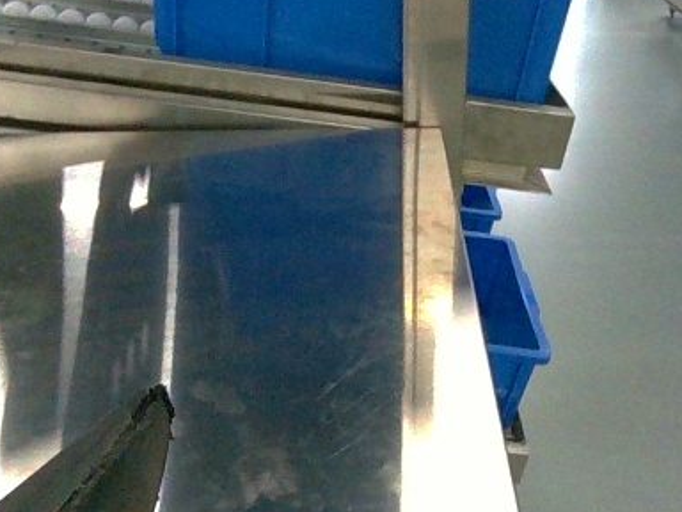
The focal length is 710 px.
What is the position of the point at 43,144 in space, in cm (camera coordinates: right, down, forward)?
(-30.1, -11.3, 74.0)

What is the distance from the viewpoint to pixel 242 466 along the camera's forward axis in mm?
363

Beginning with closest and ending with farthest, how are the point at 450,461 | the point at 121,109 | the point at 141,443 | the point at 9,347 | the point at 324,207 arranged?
the point at 141,443, the point at 450,461, the point at 9,347, the point at 324,207, the point at 121,109

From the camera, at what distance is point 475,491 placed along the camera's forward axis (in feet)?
1.122

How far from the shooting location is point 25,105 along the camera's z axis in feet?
2.538

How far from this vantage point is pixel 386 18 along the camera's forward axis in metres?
0.775

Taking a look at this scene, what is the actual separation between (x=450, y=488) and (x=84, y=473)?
0.289 m

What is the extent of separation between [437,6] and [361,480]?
487 mm

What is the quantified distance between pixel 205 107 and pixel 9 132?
0.719ft

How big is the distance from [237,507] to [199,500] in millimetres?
19

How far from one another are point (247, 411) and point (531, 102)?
1.846 ft

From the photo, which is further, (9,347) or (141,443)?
(9,347)

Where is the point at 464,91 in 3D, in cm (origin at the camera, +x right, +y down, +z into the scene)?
(12.8, -17.0, 72.2)

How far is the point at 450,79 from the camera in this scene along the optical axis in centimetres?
71.6

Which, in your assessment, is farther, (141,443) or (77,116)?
(77,116)

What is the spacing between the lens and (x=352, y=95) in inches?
30.77

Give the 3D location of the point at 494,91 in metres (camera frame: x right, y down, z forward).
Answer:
(0.179, -0.191, 0.810)

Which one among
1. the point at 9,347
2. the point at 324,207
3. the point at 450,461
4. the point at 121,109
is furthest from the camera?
the point at 121,109

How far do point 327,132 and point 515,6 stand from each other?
24.9cm

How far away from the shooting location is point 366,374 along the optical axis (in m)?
0.419

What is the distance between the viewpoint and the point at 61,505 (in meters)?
0.078

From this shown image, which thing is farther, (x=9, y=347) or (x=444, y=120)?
(x=444, y=120)

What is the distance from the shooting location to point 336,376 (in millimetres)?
420
